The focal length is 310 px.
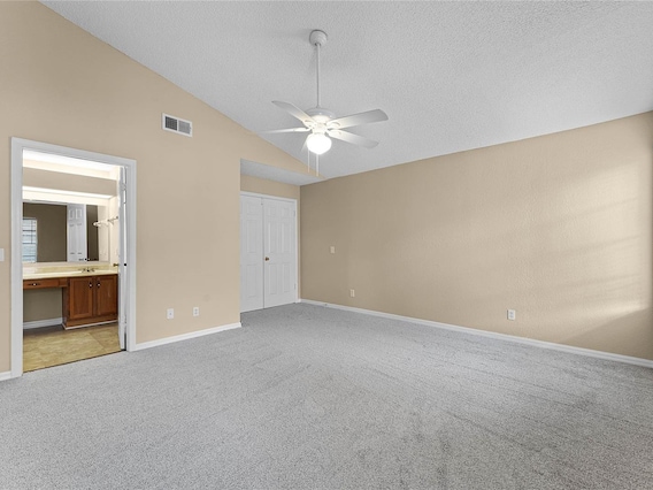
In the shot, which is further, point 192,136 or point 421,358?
point 192,136

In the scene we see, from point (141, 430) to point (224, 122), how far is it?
400 centimetres

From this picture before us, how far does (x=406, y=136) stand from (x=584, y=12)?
2265mm

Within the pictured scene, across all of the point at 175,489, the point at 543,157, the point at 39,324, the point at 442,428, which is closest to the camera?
the point at 175,489

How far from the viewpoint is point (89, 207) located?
572 cm

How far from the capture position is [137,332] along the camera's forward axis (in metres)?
3.84

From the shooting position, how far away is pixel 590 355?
3.57m

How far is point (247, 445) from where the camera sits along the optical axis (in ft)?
6.52

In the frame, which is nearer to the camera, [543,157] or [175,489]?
[175,489]

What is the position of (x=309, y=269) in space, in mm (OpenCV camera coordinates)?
(-356, 533, 6813)

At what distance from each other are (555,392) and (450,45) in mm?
3187

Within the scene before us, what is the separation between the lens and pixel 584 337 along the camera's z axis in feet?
11.9

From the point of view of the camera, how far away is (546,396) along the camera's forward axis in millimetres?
2614

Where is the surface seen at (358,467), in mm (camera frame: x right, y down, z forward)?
(180, 1258, 1778)

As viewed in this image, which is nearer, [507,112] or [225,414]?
[225,414]

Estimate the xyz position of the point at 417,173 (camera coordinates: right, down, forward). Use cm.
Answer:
(149, -117, 511)

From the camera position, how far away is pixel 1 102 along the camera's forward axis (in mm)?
2990

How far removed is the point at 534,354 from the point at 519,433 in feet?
6.21

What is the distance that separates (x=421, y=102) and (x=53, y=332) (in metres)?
5.96

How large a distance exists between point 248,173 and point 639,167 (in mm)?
5452

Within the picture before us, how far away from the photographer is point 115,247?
18.5 ft

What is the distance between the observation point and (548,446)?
6.40 feet

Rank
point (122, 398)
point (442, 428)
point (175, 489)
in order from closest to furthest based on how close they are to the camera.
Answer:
point (175, 489) < point (442, 428) < point (122, 398)
